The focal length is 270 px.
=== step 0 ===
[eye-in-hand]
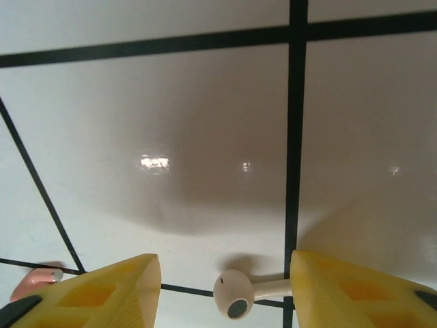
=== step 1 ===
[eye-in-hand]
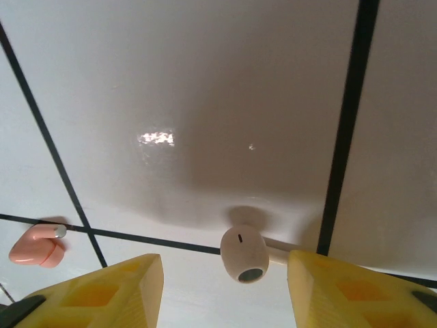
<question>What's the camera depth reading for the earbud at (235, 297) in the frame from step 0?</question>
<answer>I'd estimate 97 millimeters.</answer>
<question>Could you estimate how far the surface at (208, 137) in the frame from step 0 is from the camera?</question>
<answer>Maybe 81 millimeters.</answer>
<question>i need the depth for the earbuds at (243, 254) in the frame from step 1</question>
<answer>It's about 85 millimeters away.</answer>
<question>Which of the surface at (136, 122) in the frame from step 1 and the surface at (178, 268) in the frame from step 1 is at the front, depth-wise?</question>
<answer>The nearer one is the surface at (136, 122) in the frame from step 1.</answer>
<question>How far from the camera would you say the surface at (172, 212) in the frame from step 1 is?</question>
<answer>It's 103 millimeters away.</answer>
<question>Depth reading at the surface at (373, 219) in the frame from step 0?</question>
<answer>It's about 81 millimeters away.</answer>
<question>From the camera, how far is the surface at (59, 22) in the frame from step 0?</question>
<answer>The camera is 74 millimeters from the surface at (59, 22) in the frame from step 0.</answer>
